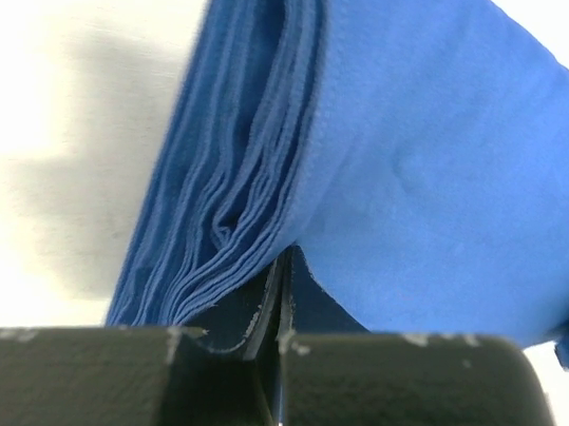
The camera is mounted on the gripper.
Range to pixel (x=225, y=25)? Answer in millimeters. That's 103 millimeters.
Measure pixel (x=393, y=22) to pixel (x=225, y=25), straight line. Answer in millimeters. Around 46 millimeters.
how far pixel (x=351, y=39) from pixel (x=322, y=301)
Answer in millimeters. Roughly 67 millimeters in a straight line.
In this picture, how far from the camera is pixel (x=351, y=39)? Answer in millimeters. Roughly 106 millimeters from the viewpoint.
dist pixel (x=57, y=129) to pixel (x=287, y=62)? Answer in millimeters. It's about 58 millimeters.
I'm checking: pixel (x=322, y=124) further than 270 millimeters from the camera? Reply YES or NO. NO
